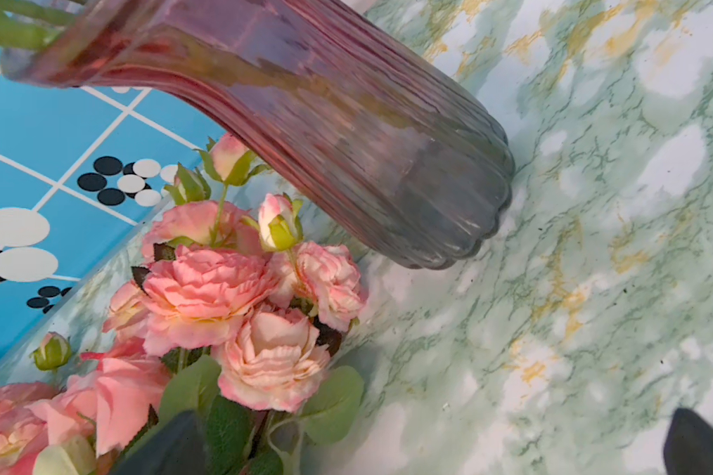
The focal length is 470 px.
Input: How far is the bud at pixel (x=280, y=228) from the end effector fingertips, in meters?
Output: approx 0.199 meters
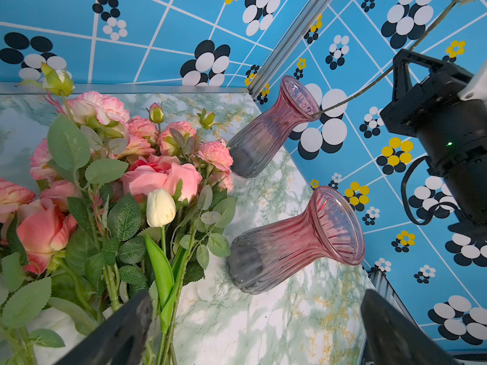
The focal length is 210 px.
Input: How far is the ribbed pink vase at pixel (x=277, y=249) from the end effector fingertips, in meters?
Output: approx 0.219 meters
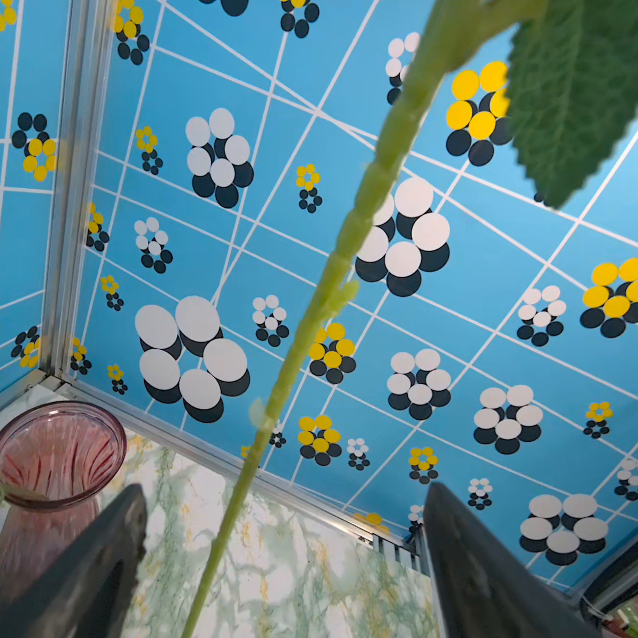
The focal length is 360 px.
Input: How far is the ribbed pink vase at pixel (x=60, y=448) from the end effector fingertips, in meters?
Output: approx 0.299 meters
